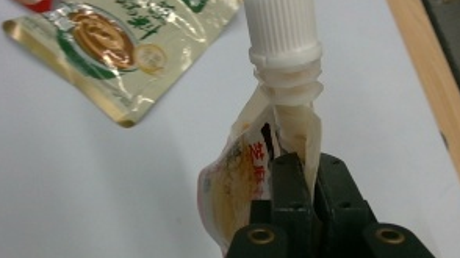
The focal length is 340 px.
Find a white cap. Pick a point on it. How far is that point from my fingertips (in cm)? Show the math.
Where the fingertips would meet: pixel (301, 179), depth: about 11.2 cm
White cap: pixel (285, 47), depth: about 8.6 cm
Forward = object depth - fingertip depth = 8.6 - 11.2 = -2.6 cm
Right of the fingertips: about -0.6 cm
Down from the fingertips: about -3.5 cm
Straight-line distance = sqrt(forward^2 + right^2 + down^2) = sqrt((-2.6)^2 + (-0.6)^2 + (-3.5)^2) = 4.4 cm
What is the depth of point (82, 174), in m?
0.272
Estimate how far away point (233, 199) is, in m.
0.151
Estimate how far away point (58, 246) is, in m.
0.257
